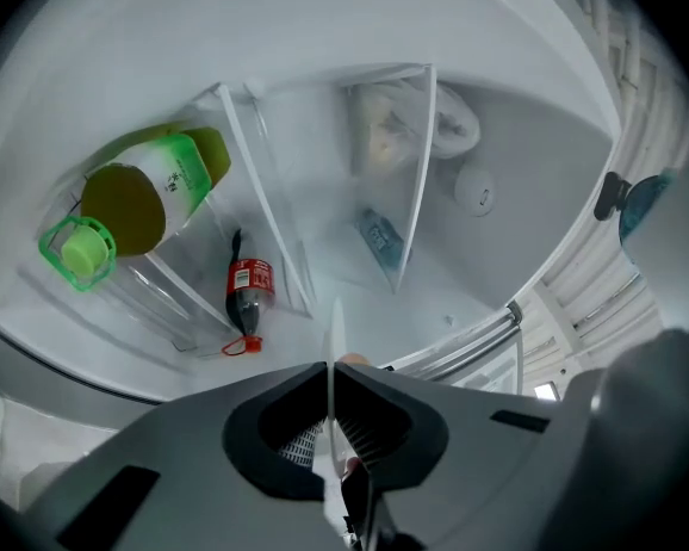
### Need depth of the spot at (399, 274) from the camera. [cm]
The spot at (399, 274) sits about 37.1 cm away.

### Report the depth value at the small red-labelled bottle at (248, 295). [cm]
About 31.8 cm from the camera.

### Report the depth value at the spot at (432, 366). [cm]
The depth is 31.7 cm.

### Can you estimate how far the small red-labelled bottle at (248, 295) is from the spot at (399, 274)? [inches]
Somewhere around 12.1 in.

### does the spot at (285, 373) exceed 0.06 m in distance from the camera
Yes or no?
Yes.

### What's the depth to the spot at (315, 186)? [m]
Roughly 0.450 m.

